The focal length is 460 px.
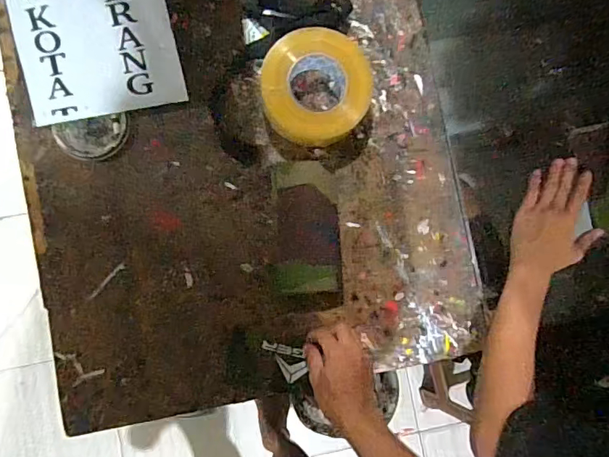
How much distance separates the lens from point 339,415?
1.700 feet

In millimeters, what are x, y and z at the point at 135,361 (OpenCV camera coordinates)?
(-230, 181, 627)

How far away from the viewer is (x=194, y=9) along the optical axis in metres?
0.642

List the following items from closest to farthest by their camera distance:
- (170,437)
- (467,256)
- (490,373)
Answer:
(490,373) < (467,256) < (170,437)

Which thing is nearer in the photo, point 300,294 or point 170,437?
point 300,294

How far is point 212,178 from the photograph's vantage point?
65.0 cm

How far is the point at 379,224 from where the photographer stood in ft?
2.194

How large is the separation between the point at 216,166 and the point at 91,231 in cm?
19.1

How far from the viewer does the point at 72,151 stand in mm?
628

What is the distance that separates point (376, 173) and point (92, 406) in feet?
1.660

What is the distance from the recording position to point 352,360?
1.830ft

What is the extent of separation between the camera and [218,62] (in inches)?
25.63

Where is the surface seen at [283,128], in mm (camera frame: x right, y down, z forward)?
(-29, -138, 631)

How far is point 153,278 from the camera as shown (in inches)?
25.05

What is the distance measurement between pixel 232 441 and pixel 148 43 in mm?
1025

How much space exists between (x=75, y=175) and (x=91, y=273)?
13.5cm

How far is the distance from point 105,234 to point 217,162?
18.2 centimetres

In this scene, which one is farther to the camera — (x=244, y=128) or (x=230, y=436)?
(x=230, y=436)

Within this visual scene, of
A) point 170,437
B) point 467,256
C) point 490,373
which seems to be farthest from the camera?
point 170,437

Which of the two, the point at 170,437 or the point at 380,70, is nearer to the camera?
the point at 380,70

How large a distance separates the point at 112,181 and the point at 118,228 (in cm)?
6.6

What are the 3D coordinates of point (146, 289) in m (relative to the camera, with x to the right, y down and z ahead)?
(-0.218, 0.084, 0.635)

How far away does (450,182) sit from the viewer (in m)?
0.685
